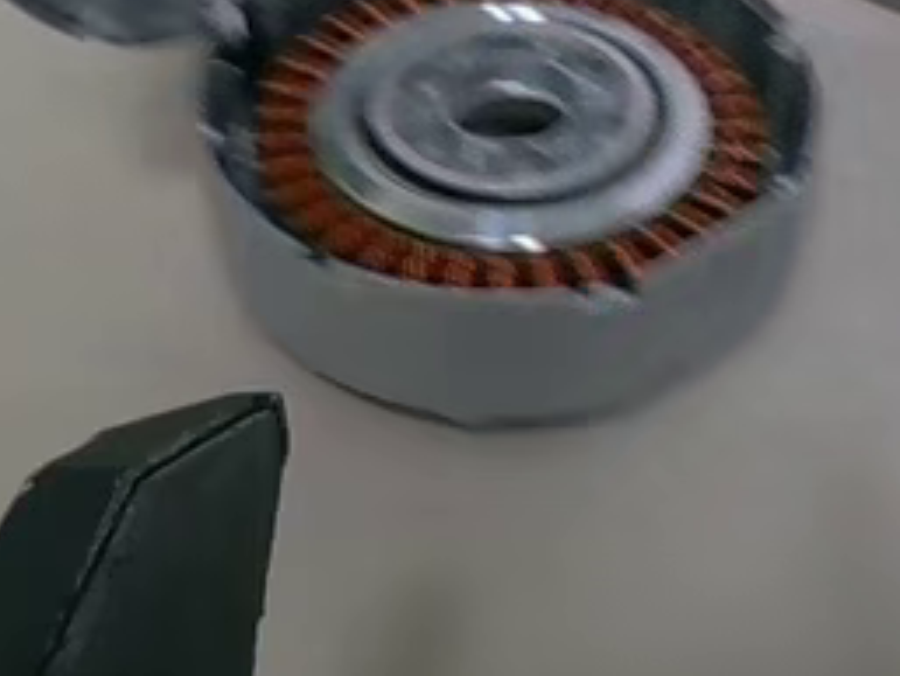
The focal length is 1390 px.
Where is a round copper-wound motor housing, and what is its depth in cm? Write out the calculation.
Position in the image: (513, 138)
Endpoints: (218, 171), (807, 171)
Apparent span = 807 - 218 = 589 px
Physical span ~ 6.9 cm
Depth = focal length * physical span / apparent span = 1390 * 6.9 / 589 = 16.3 cm
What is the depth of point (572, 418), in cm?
16.4
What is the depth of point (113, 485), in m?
0.078
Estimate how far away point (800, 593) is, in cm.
15.1
